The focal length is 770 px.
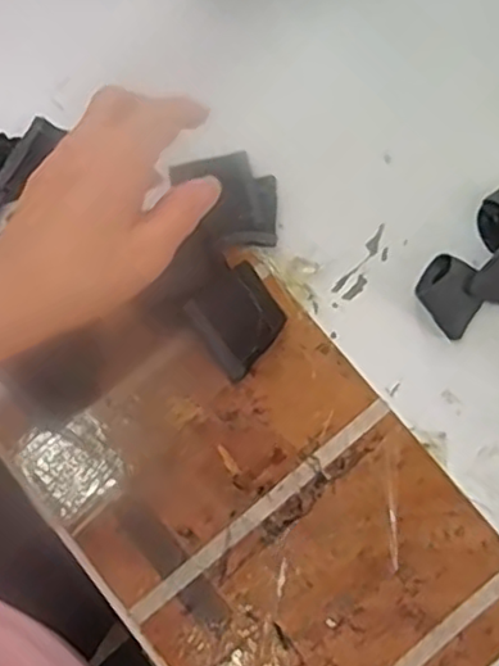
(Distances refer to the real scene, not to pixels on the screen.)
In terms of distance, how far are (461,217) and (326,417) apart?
14.7cm

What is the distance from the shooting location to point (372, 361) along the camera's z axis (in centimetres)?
45.0

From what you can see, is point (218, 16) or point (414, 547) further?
point (218, 16)

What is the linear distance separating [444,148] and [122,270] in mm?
252

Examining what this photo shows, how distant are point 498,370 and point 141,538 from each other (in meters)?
0.223

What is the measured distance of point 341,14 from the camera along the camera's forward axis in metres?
0.488

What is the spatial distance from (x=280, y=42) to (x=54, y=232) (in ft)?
0.828

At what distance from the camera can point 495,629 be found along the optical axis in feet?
1.361

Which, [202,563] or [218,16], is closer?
[202,563]

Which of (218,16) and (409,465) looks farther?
(218,16)

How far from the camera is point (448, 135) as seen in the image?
47.4 centimetres

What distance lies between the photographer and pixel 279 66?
483mm

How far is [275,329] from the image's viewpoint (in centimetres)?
43.2

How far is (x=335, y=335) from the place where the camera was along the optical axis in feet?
1.477

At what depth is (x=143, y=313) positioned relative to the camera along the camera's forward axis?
42.8cm

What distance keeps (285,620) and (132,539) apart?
9.1 centimetres

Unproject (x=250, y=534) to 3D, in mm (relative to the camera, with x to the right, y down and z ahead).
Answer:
(0, 108, 416)

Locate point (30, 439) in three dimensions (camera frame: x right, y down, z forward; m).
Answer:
(-0.122, 0.059, 0.423)

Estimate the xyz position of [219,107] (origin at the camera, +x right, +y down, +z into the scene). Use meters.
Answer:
(-0.019, -0.141, 0.475)

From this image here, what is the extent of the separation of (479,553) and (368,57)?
0.303 m

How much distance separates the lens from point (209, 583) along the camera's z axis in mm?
410
